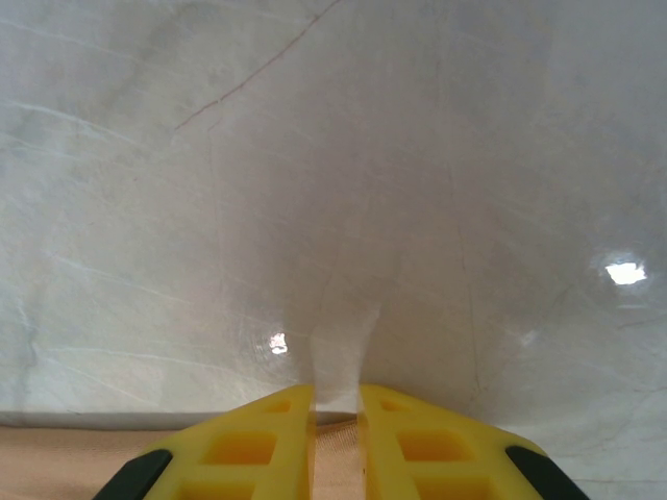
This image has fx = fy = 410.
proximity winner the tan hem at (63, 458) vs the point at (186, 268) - the point at (186, 268)
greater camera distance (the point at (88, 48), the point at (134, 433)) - the point at (134, 433)
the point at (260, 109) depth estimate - 7 centimeters
